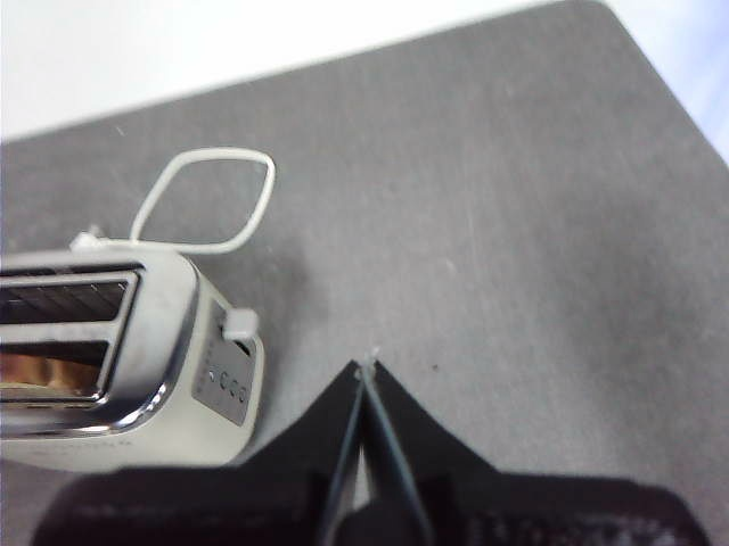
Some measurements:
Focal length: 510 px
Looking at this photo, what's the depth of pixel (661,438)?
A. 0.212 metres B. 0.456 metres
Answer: B. 0.456 metres
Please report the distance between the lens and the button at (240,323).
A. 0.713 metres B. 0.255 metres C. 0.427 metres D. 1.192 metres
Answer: C. 0.427 metres
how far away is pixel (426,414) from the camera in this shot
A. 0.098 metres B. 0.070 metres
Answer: A. 0.098 metres
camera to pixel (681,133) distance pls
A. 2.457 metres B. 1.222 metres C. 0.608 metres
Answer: C. 0.608 metres
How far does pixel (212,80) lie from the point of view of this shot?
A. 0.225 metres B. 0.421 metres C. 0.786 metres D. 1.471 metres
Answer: C. 0.786 metres
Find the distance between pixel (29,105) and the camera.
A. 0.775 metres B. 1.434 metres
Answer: A. 0.775 metres
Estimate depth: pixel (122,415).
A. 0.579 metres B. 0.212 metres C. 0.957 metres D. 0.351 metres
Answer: D. 0.351 metres
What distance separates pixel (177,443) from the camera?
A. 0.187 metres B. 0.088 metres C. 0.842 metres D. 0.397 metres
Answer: D. 0.397 metres
